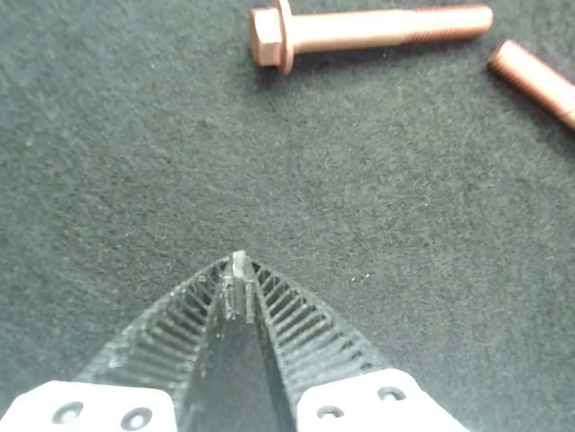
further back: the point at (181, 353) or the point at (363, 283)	the point at (363, 283)
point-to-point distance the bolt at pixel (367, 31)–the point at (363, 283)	7.7 cm
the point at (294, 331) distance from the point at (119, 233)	6.6 cm
